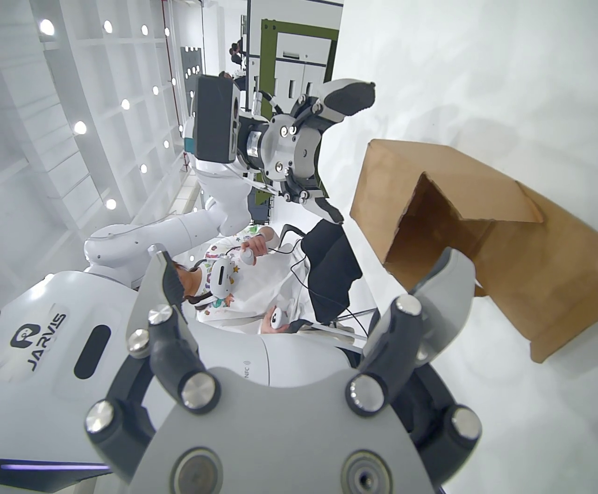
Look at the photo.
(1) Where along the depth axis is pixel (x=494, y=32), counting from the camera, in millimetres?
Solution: 149 mm
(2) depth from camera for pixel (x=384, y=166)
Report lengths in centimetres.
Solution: 17.3 cm
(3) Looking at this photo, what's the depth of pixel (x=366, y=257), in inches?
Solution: 15.0 in
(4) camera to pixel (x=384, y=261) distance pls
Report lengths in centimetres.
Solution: 18.4 cm
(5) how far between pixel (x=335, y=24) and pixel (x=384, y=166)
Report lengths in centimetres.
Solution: 148.1 cm
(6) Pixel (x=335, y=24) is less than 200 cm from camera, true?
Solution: Yes
